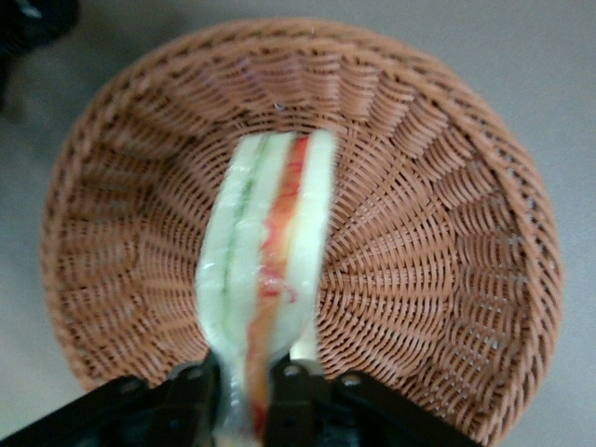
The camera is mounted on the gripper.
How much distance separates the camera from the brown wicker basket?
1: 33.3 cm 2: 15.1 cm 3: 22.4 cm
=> 3: 22.4 cm
